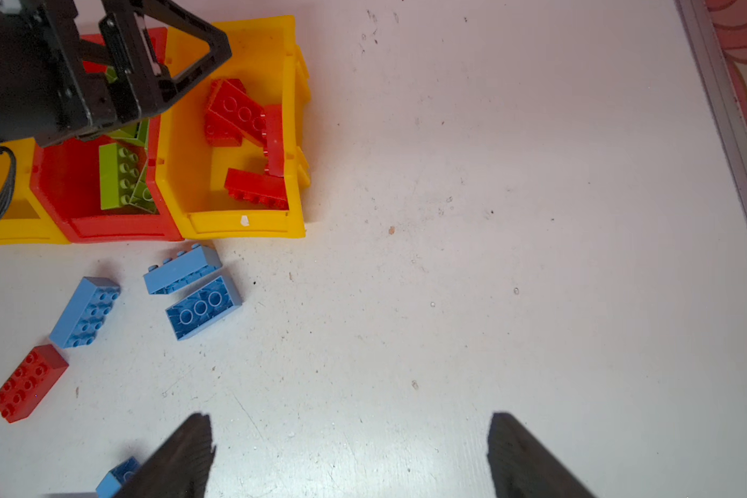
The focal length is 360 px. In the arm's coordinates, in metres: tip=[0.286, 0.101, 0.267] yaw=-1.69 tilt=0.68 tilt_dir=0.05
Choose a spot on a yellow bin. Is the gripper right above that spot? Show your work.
Yellow bin: at (267, 64)
Going straight down, the gripper lands at: (379, 340)
Gap right in the image ≈ -0.105 m
Gap up in the image ≈ 0.256 m
Image right, in the arm's axes = (cos(yaw), sin(yaw)) = (cos(-1.69), sin(-1.69)) = (-0.119, -0.993)
Image up, in the arm's axes = (-sin(yaw), cos(yaw)) = (0.993, -0.119)
Move = gap right × image right + gap up × image up = -0.105 × (-0.119, -0.993) + 0.256 × (0.993, -0.119) = (0.267, 0.074) m
New position = tip + move = (0.286, 0.101) + (0.267, 0.074) = (0.553, 0.175) m
Distance to move = √(0.267² + 0.074²) = 0.277 m
Lined up (within 0.02 m)? 0.277 ≥ 0.02, so no
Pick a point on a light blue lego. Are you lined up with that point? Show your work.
Light blue lego: at (213, 299)
Going straight down, the gripper lands at: (379, 340)
Gap right in the image ≈ -0.158 m
Gap up in the image ≈ 0.038 m
Image right, in the arm's axes = (cos(yaw), sin(yaw)) = (cos(-1.69), sin(-1.69)) = (-0.119, -0.993)
Image up, in the arm's axes = (-sin(yaw), cos(yaw)) = (0.993, -0.119)
Move = gap right × image right + gap up × image up = -0.158 × (-0.119, -0.993) + 0.038 × (0.993, -0.119) = (0.057, 0.152) m
New position = tip + move = (0.286, 0.101) + (0.057, 0.152) = (0.343, 0.253) m
Distance to move = √(0.057² + 0.152²) = 0.162 m
Lined up (within 0.02 m)? 0.162 ≥ 0.02, so no
